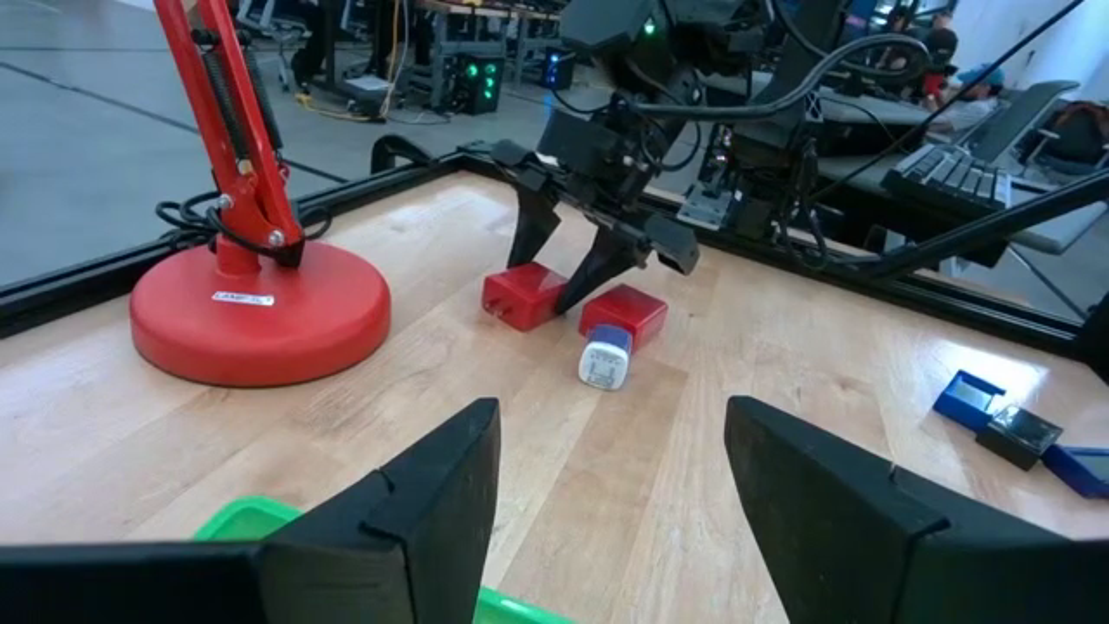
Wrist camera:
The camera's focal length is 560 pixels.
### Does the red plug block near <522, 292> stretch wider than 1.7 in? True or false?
True

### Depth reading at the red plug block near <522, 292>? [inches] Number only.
15.8

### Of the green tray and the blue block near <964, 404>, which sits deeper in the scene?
blue block

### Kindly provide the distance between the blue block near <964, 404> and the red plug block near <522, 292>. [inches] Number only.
13.1

